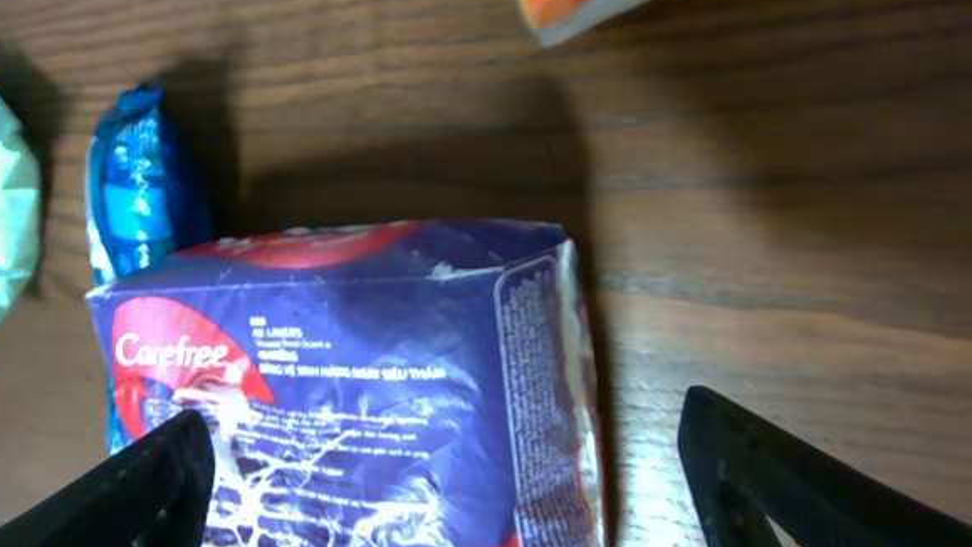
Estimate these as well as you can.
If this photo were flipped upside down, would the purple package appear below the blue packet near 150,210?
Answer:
No.
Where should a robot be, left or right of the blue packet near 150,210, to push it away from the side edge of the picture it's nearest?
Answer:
Left.
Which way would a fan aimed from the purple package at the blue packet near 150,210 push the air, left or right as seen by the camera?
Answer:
Left.
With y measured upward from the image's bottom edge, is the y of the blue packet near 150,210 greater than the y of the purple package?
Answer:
Yes.
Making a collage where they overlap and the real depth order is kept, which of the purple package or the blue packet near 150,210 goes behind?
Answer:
The blue packet.
